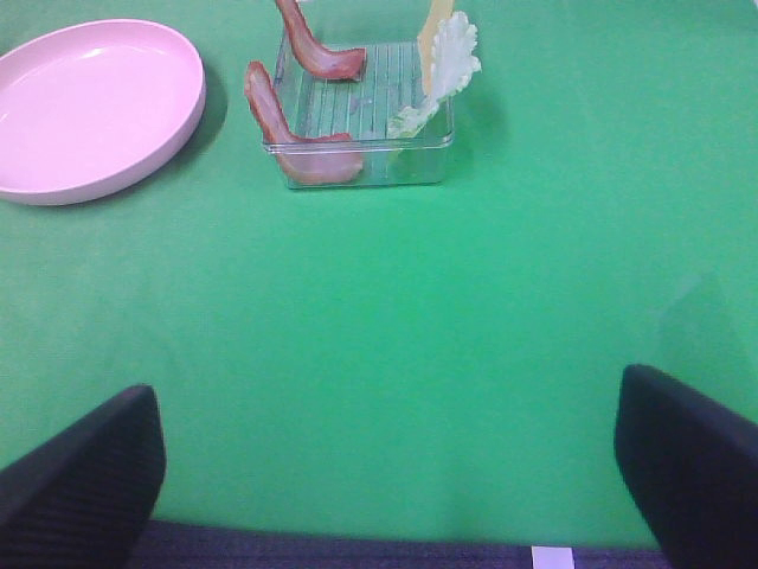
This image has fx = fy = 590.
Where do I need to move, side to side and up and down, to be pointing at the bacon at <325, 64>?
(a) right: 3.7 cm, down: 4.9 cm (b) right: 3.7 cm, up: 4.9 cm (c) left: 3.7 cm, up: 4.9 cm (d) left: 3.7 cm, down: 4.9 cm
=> c
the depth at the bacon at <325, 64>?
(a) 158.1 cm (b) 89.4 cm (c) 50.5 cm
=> c
